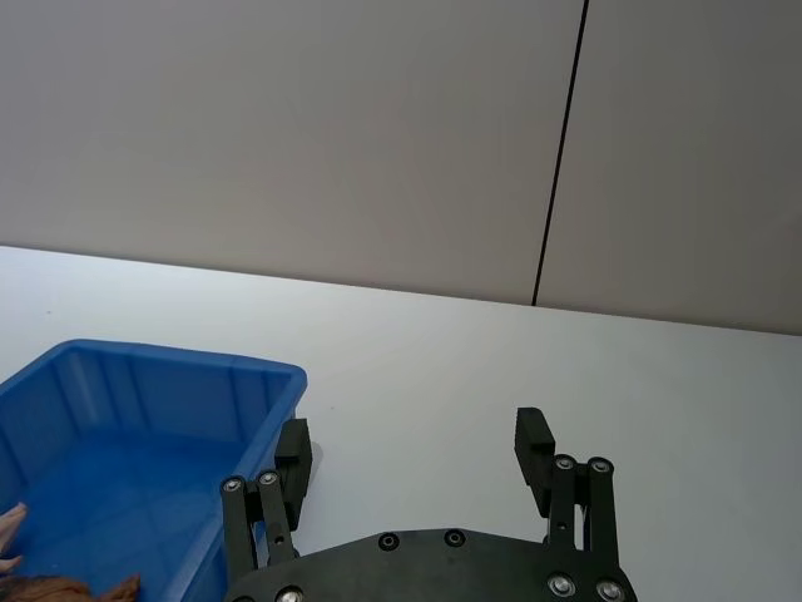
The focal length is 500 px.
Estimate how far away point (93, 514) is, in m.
0.30
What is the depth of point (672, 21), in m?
0.43
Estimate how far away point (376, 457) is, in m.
0.36
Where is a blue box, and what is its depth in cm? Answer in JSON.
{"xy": [123, 435], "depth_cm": 35.5}
